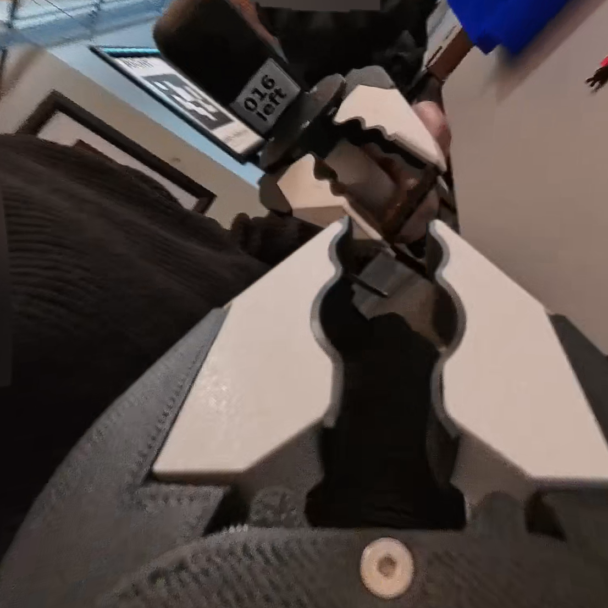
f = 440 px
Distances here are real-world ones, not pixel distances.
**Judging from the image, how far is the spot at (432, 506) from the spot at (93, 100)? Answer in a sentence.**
My estimate is 4.299 m.

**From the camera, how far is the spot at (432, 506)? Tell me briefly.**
0.191 m from the camera.

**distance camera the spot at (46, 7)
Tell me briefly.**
Somewhere near 3.908 m.

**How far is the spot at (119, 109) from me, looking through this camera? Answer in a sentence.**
The camera is 3.779 m from the spot at (119, 109).

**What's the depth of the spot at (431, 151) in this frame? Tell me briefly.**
About 0.157 m from the camera.

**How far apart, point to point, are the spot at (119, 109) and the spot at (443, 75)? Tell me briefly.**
Roughly 3.682 m.

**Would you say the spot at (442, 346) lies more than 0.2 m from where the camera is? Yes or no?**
yes

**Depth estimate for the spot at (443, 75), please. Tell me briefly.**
Roughly 0.716 m.

